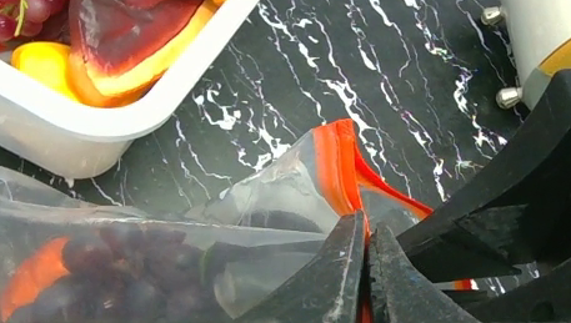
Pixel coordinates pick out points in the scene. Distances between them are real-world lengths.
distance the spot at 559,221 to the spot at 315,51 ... 397 millimetres.
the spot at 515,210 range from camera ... 182 millimetres.
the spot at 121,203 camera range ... 424 millimetres.
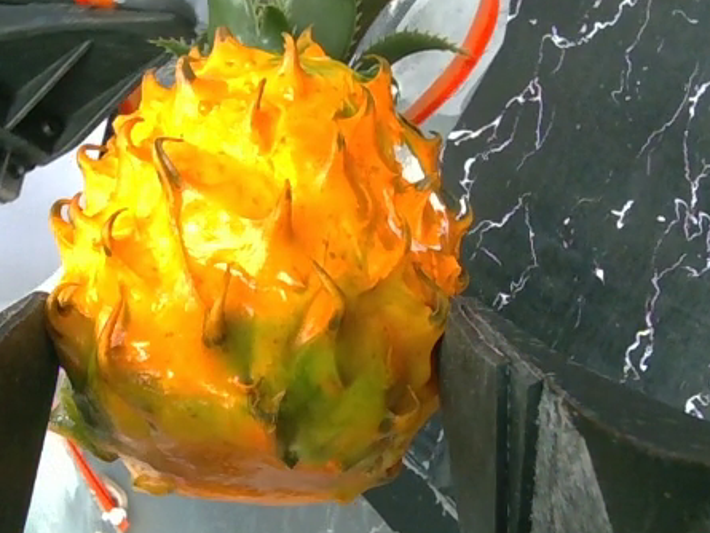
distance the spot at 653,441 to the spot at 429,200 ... 76 millimetres.
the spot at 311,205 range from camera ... 126 millimetres.
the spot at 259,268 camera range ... 118 millimetres.
